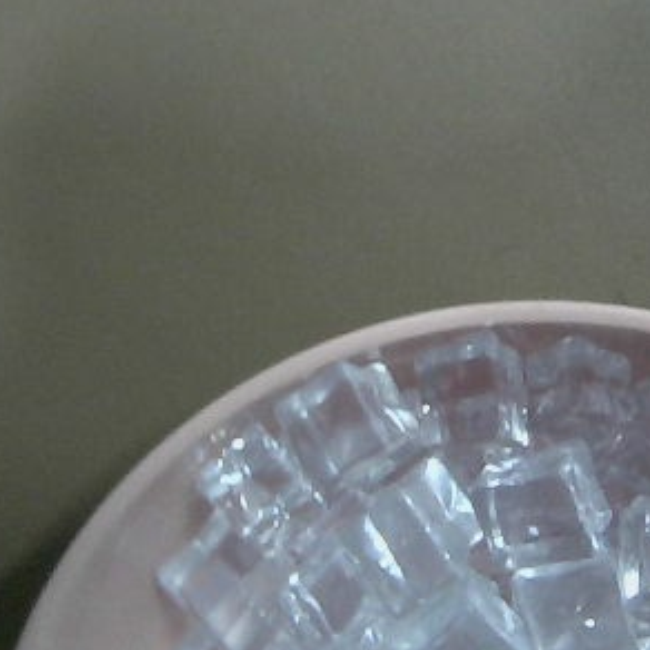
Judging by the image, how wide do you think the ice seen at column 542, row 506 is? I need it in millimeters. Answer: About 27mm.
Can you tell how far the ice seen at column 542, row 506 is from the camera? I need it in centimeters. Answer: About 22.5cm.
